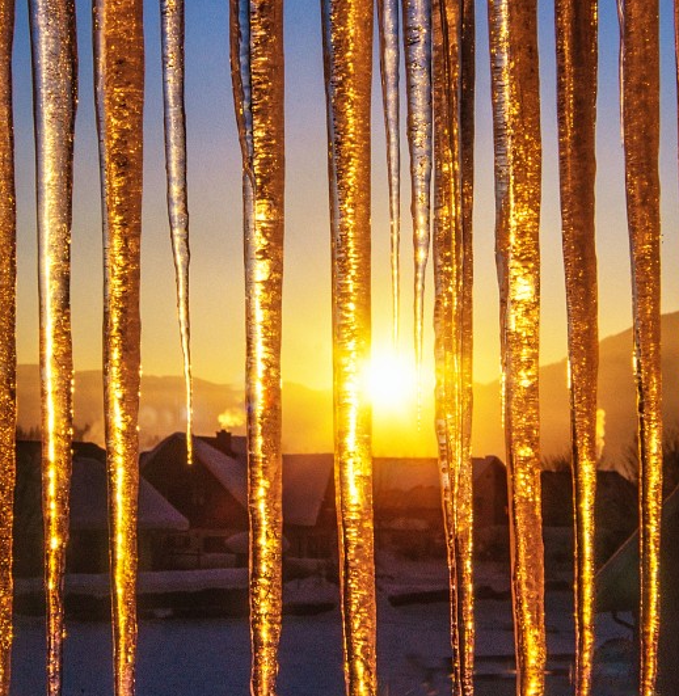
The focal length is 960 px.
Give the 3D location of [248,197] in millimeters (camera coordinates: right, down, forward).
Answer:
(-79, -131, 841)

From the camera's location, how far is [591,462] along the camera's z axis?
972 millimetres

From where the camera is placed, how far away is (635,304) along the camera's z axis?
1.04m

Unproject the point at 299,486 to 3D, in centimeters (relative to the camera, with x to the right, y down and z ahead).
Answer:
(-78, 272, 1870)

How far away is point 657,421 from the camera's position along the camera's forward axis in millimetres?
1025

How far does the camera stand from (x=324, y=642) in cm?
1942

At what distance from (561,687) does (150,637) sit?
9.32 m

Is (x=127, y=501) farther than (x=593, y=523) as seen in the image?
No

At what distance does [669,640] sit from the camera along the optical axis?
8.29 m

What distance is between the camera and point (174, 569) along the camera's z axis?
17.5 meters

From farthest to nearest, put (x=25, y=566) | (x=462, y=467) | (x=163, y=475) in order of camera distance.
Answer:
(x=163, y=475), (x=25, y=566), (x=462, y=467)

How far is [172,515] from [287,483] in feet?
9.86

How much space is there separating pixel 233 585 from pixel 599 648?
7.69m

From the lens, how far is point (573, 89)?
1023mm

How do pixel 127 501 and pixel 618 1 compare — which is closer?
pixel 127 501

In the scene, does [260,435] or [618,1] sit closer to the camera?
[260,435]

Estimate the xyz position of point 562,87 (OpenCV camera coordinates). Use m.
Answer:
(0.24, -0.28, 1.02)

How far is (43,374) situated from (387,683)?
16.2 meters

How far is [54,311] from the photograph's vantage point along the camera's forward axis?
2.56 ft

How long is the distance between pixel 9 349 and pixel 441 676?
53.2ft

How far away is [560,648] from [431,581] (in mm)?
4050

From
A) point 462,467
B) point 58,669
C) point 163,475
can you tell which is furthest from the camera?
point 163,475

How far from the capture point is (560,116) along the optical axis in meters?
1.02
